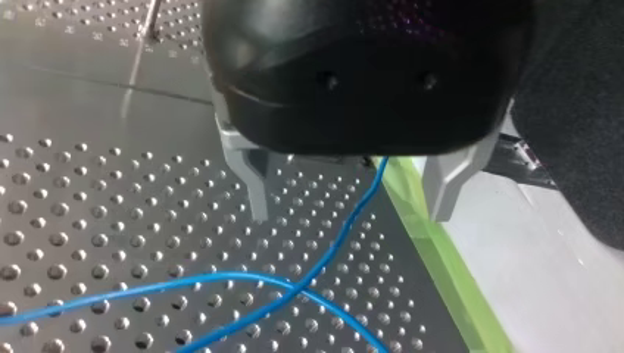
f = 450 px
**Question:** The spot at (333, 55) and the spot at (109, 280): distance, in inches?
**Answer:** ~8.4 in

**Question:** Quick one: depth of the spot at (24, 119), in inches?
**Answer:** ~11.0 in

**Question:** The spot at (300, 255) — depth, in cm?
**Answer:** ~31.5 cm

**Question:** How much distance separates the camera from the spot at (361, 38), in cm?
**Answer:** ~7.1 cm

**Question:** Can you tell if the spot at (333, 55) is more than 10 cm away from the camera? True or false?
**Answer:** False

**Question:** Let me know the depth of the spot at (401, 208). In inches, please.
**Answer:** ~16.0 in

